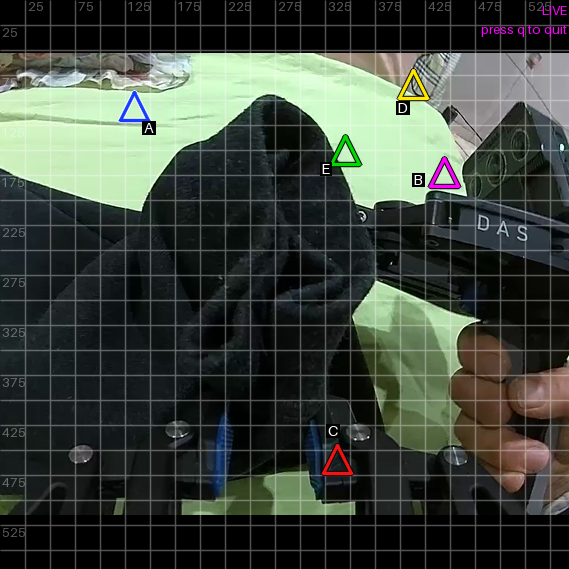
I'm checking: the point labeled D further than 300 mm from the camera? Yes
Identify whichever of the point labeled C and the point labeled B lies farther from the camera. The point labeled B
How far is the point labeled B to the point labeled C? ~569 mm
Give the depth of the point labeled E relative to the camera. ~415 mm
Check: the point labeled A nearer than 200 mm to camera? No
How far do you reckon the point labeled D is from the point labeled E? ~520 mm
